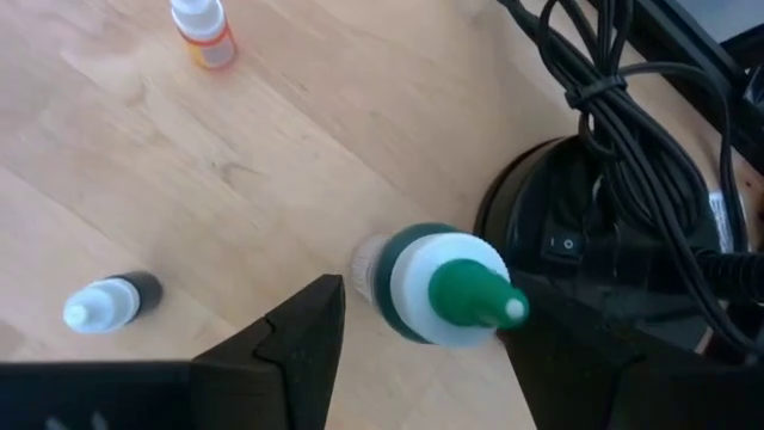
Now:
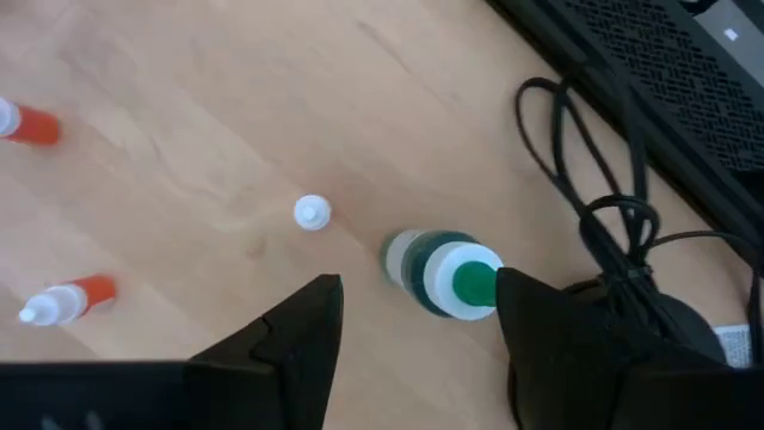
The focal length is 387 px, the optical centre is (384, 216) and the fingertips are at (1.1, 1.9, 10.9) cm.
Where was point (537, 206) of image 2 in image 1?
[489, 57]
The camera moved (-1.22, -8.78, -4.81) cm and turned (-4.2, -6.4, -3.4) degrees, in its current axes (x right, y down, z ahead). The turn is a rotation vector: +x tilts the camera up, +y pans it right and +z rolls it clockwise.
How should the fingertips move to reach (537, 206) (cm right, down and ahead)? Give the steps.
In image 1: (489, 57)
Lens distortion: small
Corrected for the turn = (489, 57) rotated by (4.2, 6.4, 3.4) degrees = (553, 24)
Shift in y = 24 - 206 = -182 px
Pixels from centre = 24 - 216 = -192 px
Depth = (focal length × move down - pixels from centre × move ahead) / shift = (387 × (-8.78) - (-192) × (-4.81)) / (-182) = (-3397.86 - 923.52) / (-182) = -4321.38 / (-182) = 23.7 cm
Right of the camera = (x - centre x) × depth / focal length = (537 - 384) × 23.7 / 387 = 9.4 cm
Down from the camera = (y - centre y) × depth / focal length = (206 - 216) × 23.7 / 387 = -0.6 cm
Offset = (right, down, depth) - fingertips = (9.4, -0.6, 23.7) - (1.1, 1.9, 10.9) = (8.3, -2.5, 12.8) cm
Between the fingers? no
